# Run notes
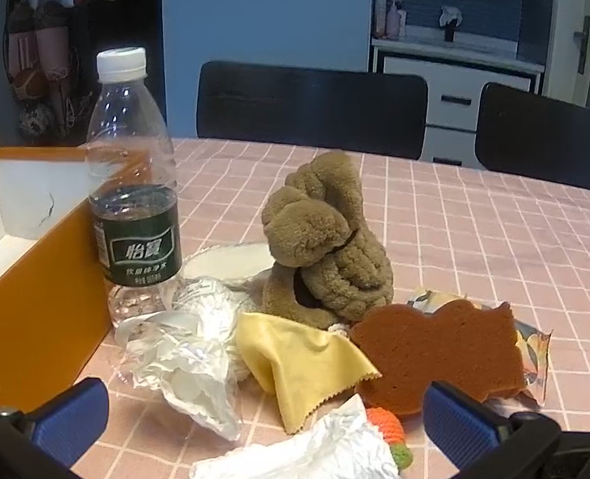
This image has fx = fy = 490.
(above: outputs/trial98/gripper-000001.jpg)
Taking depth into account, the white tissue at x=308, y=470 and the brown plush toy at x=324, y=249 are 14.2cm apart.
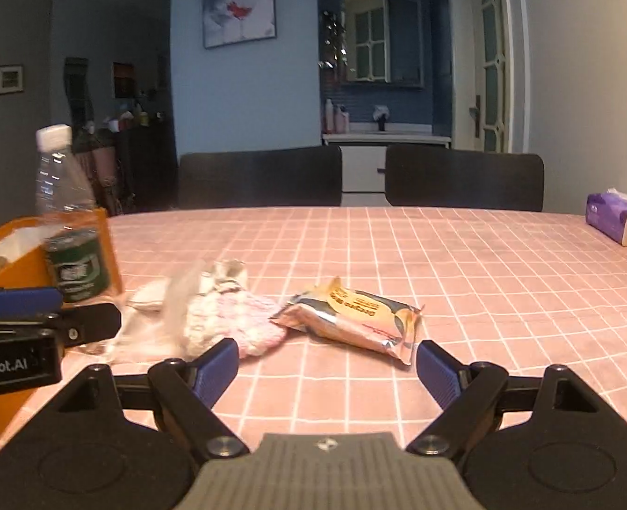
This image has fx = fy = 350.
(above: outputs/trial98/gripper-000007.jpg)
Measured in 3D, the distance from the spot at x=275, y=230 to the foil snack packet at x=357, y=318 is 34.5cm.
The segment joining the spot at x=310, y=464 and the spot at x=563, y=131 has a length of 115.3cm.
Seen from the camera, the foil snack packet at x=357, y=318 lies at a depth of 30.2cm.
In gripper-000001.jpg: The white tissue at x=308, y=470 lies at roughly 23.8cm from the camera.
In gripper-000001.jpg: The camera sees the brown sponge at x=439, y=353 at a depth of 30.8cm.
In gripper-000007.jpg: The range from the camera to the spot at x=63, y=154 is 24.6cm.
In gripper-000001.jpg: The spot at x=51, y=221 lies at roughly 48.8cm from the camera.
